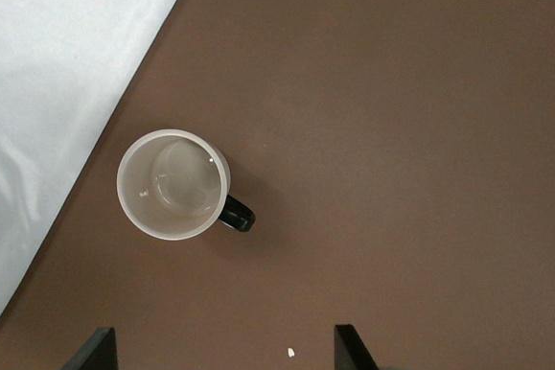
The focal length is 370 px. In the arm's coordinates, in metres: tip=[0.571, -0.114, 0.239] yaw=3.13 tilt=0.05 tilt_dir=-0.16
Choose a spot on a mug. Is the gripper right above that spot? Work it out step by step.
Mug: pixel (173, 177)
Going straight down, the gripper lands at: (249, 227)
Error right in the image ≈ -0.081 m
Error up in the image ≈ 0.055 m
Image right, in the arm's axes = (cos(yaw), sin(yaw)) = (cos(3.13), sin(3.13)) = (-1.000, 0.012)
Image up, in the arm's axes = (-sin(yaw), cos(yaw)) = (-0.012, -1.000)
Move = error right × image right + error up × image up = -0.081 × (-1.000, 0.012) + 0.055 × (-0.012, -1.000) = (0.080, -0.056) m
New position = tip + move = (0.571, -0.114) + (0.080, -0.056) = (0.651, -0.170) m
Distance to move = √(0.080² + (-0.056)²) = 0.098 m
Lined up (within 0.02 m)? 0.098 ≥ 0.02, so no
